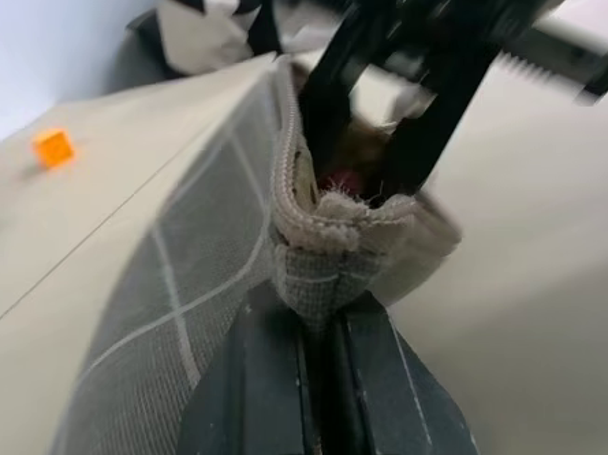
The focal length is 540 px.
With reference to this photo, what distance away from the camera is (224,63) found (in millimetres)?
712

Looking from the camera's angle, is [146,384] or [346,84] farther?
[346,84]

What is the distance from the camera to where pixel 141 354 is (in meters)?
0.108

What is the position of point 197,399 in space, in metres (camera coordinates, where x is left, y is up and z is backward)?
(0.013, -0.021, -0.064)

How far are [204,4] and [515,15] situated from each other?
22.71 inches

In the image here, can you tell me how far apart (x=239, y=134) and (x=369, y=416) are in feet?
0.330

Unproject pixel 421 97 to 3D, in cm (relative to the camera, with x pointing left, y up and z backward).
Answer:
(-3.4, 3.8, -16.5)

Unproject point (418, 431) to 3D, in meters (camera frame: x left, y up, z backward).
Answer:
(-0.013, -0.023, -0.061)

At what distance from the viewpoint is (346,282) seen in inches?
2.89

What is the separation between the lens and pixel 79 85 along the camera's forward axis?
812 mm

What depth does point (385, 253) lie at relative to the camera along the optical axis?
2.94 inches

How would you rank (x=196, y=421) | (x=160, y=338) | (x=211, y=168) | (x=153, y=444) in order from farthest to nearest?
1. (x=211, y=168)
2. (x=160, y=338)
3. (x=153, y=444)
4. (x=196, y=421)

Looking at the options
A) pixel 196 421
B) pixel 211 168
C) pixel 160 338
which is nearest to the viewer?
pixel 196 421

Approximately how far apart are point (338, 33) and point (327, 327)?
11.4 centimetres

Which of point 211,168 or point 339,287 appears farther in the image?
point 211,168

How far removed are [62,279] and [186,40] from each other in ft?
1.473

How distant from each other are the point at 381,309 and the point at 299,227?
1.7cm

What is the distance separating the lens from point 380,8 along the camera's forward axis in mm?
157

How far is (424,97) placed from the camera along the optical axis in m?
0.165

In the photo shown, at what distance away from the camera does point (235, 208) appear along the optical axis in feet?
0.431

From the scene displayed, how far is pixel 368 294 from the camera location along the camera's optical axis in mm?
79

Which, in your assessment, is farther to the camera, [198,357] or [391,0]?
[391,0]
